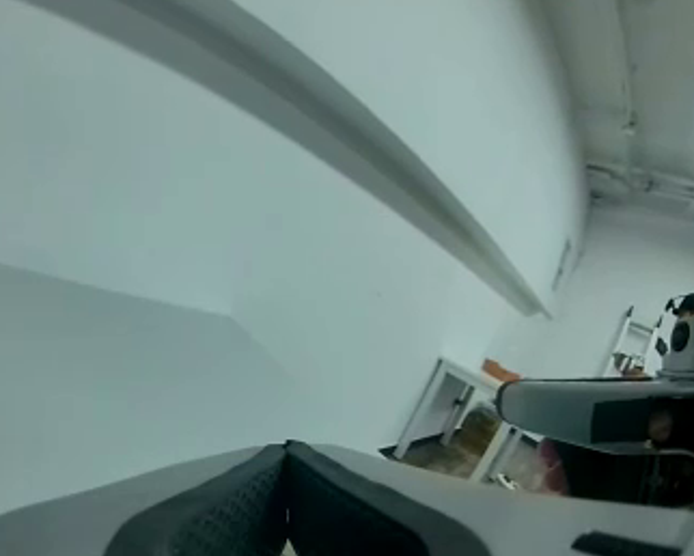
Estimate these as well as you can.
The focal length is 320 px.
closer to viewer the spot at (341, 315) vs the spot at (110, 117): the spot at (110, 117)
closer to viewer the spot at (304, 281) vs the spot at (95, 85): the spot at (95, 85)
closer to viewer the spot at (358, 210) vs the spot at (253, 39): the spot at (253, 39)
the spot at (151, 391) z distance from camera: 40.8 centimetres
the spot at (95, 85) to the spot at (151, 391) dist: 67.6 centimetres
